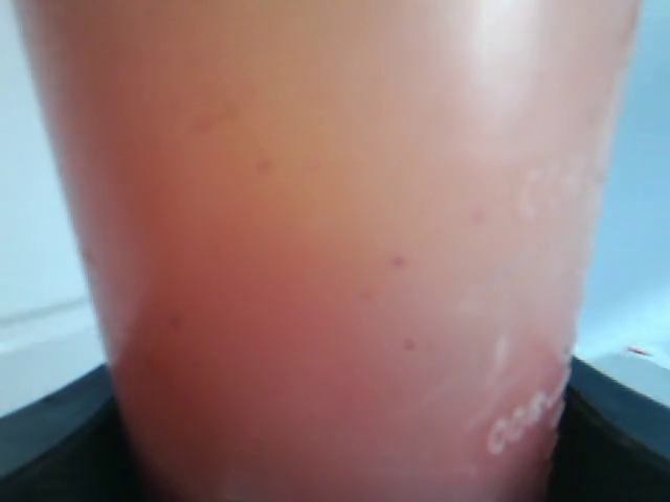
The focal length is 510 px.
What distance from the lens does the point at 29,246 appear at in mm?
416

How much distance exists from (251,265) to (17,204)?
456 millimetres

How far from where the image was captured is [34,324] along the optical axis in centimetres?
37.5

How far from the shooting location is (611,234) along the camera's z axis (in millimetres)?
352

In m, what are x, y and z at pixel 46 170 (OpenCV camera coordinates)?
(-0.262, -0.054, 0.474)

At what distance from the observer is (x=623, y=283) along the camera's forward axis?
34.2cm

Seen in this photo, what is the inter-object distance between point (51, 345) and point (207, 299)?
1.215 feet

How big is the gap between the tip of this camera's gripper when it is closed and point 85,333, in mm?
332

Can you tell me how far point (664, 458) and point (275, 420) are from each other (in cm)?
4.8

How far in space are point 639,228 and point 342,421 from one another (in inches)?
13.35

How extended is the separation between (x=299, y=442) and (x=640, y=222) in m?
0.344

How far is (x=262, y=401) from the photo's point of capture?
6.5cm

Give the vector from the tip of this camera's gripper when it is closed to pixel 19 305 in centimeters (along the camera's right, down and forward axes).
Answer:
(-23.2, 2.2, 26.1)

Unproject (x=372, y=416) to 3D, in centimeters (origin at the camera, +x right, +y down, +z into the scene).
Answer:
(0.5, 2.4, 6.6)

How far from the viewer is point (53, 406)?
78 millimetres

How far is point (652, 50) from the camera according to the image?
1.097 feet

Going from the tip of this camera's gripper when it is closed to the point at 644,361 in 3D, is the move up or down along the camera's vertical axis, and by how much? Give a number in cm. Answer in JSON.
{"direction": "down", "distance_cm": 6.5}

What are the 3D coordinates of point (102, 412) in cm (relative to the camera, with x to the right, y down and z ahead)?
(-3.4, 2.7, 7.7)

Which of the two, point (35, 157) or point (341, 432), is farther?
point (35, 157)

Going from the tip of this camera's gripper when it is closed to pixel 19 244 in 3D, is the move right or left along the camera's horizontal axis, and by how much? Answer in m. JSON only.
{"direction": "left", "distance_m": 0.251}

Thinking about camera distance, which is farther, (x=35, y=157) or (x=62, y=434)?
(x=35, y=157)

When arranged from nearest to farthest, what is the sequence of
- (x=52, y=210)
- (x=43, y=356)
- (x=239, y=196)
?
1. (x=239, y=196)
2. (x=43, y=356)
3. (x=52, y=210)

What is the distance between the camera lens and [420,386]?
6.6cm

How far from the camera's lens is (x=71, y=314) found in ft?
1.291

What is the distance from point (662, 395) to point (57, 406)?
1.443 feet

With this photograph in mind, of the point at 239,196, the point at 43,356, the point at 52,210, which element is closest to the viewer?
the point at 239,196

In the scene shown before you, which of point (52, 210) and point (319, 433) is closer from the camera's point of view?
point (319, 433)
